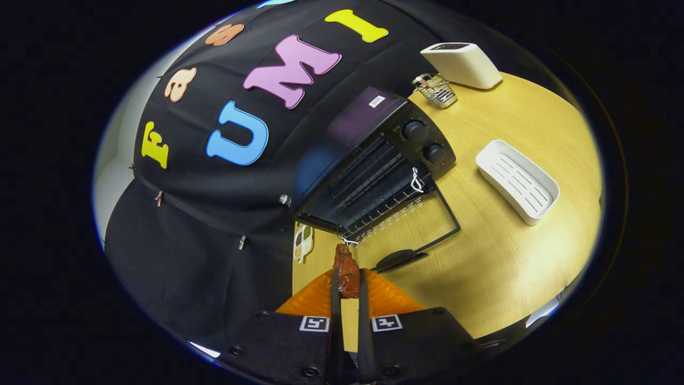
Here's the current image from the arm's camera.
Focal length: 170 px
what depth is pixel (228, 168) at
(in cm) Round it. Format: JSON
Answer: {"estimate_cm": 75}
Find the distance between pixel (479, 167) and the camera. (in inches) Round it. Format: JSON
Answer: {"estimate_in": 9}
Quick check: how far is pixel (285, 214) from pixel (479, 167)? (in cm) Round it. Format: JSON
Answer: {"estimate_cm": 96}
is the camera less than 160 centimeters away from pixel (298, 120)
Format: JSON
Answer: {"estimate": true}
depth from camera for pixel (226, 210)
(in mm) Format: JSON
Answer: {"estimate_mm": 870}
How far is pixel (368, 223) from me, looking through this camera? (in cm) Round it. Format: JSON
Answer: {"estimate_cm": 41}
